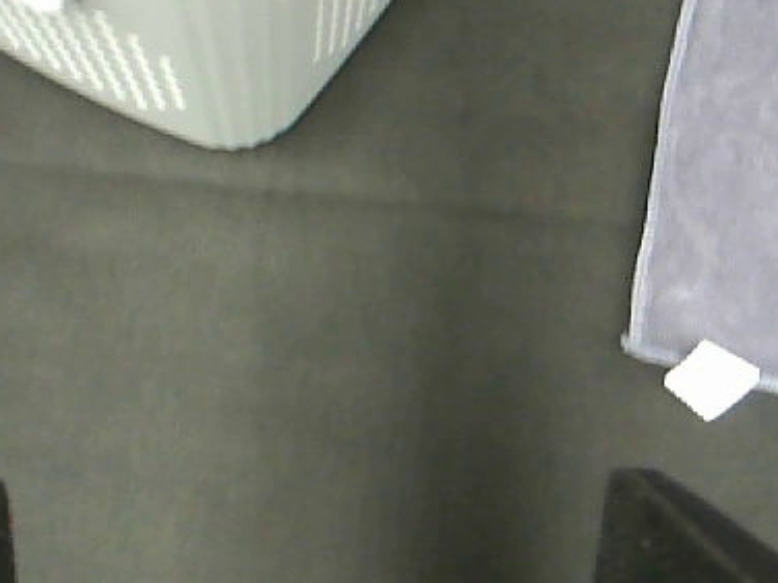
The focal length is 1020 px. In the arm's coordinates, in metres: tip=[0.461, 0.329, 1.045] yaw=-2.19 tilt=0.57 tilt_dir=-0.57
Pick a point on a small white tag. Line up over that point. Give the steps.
Small white tag: pixel (712, 379)
Going straight down, the gripper lands at: (305, 507)
Error right in the picture ~ 0.172 m
Error up in the picture ~ 0.055 m
Picture right, in the arm's axes = (cos(yaw), sin(yaw)) = (cos(-2.19), sin(-2.19)) = (-0.580, -0.814)
Picture up, in the arm's axes = (-sin(yaw), cos(yaw)) = (0.814, -0.580)
Move = error right * picture right + error up * picture up = 0.172 * (-0.580, -0.814) + 0.055 * (0.814, -0.580) = (-0.055, -0.172) m
Target = tip + move = (0.461, 0.329) + (-0.055, -0.172) = (0.406, 0.157) m
Distance to move = sqrt((-0.055)**2 + (-0.172)**2) = 0.181 m
Already lined up (within 0.02 m)? 0.181 >= 0.02, so no
